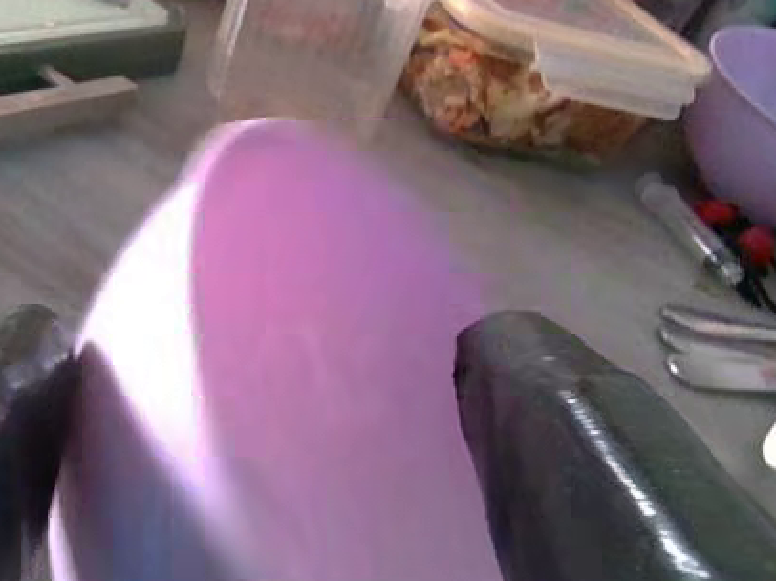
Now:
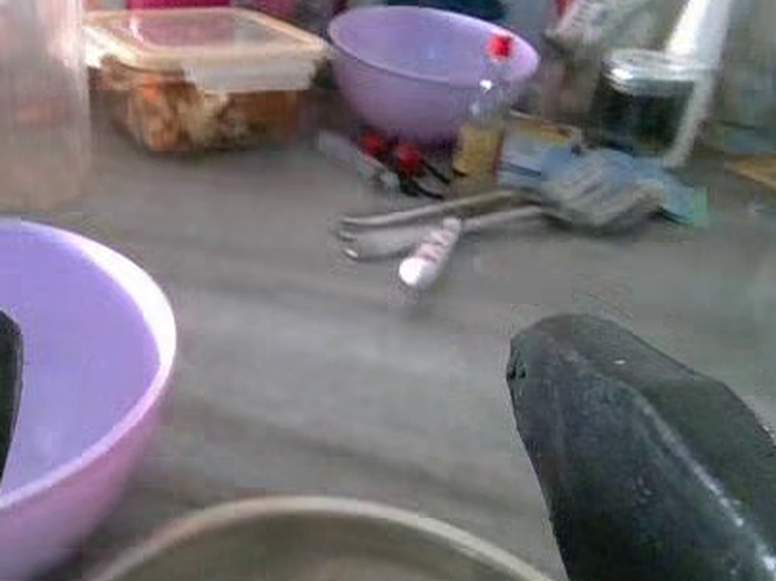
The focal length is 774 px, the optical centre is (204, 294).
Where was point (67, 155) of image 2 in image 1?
[353, 116]
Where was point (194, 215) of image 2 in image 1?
[477, 239]
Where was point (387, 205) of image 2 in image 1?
[719, 307]
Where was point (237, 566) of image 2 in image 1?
out of view
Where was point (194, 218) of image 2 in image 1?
[477, 245]
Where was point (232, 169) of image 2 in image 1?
[527, 185]
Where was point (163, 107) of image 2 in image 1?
[473, 82]
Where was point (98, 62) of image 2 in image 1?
[417, 2]
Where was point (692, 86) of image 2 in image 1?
out of view
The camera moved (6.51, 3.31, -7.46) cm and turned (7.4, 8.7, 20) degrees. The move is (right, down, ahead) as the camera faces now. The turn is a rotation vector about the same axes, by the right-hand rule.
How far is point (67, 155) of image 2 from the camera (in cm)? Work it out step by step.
Same point in image 1: (353, 116)
Lens distortion: small
Corrected for the turn = (353, 116) rotated by (-7.4, -8.7, -20) degrees = (184, 200)
Shift in x = 184 - 67 = 117 px
Pixels from centre = 184 - 204 = -20 px
Depth = (focal length · move right - pixels from centre · move ahead) / shift = (774 · 6.51 - (-20) · (-7.46)) / 117 = (5038.74 - 149.2) / 117 = 4889.54 / 117 = 41.8 cm
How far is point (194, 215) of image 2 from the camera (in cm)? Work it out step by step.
Same point in image 1: (477, 239)
Lens distortion: small
Corrected for the turn = (477, 239) rotated by (-7.4, -8.7, -20) degrees = (335, 271)
Shift in x = 335 - 194 = 141 px
Pixels from centre = 335 - 204 = 131 px
Depth = (focal length · move right - pixels from centre · move ahead) / shift = (774 · 6.51 - 131 · (-7.46)) / 141 = (5038.74 - (-977.26)) / 141 = 6016 / 141 = 42.7 cm
